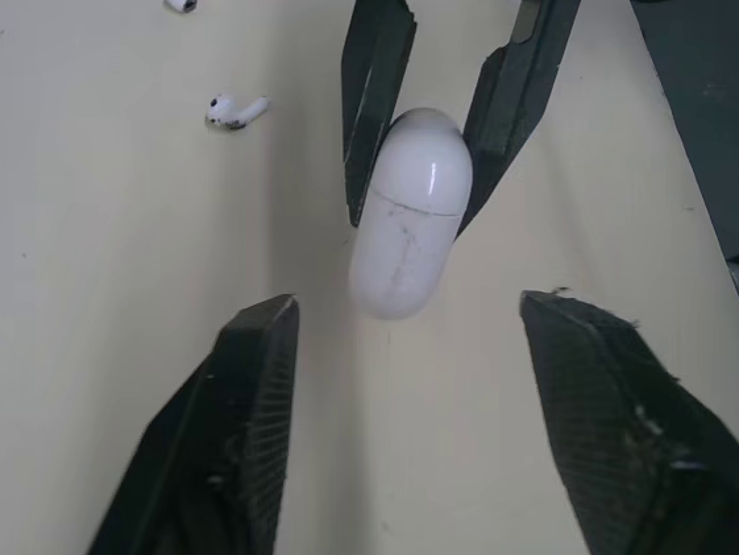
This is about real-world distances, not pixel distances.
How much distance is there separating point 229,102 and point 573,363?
0.219 meters

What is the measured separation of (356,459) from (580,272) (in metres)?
0.129

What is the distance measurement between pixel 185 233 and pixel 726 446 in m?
0.201

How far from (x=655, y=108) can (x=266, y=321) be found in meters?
0.297

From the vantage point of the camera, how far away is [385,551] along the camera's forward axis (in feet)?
0.572

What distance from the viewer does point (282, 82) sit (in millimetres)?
262

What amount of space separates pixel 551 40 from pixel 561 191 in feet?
0.530

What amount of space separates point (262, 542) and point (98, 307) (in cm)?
16.0

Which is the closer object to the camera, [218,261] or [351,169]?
[351,169]

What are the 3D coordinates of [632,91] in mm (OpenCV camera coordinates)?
(150, -105, 289)

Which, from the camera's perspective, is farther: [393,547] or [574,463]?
[393,547]

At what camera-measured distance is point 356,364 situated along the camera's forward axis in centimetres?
20.0

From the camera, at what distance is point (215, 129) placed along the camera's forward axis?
0.244 m

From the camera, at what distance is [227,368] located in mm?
71

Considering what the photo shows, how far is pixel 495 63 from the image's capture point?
10.5cm

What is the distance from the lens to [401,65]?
0.104 m

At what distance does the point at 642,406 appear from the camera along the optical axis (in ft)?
0.209

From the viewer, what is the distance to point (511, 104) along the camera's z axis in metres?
0.101

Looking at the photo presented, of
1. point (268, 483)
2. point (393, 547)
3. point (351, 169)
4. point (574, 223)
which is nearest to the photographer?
point (268, 483)

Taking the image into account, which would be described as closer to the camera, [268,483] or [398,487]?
[268,483]

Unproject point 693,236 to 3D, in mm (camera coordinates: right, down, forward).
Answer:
(158, -20, 250)

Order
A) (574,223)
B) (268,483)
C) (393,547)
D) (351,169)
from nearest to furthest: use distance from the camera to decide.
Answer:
(268,483)
(351,169)
(393,547)
(574,223)

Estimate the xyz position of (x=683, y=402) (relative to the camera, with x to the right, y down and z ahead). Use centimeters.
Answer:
(3.9, 1.5, 6.3)
